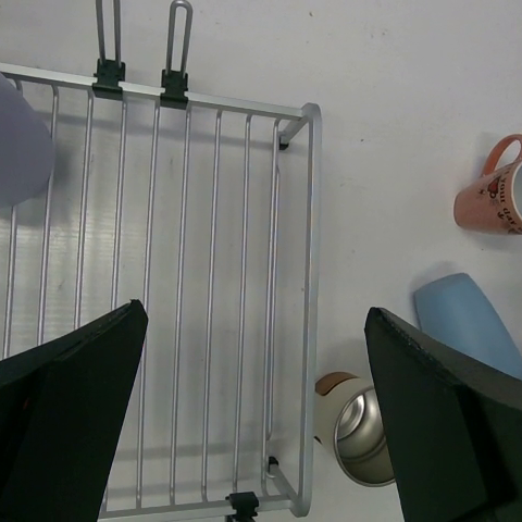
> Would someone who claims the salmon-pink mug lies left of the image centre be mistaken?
yes
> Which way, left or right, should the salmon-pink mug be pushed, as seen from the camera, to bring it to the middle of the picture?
left
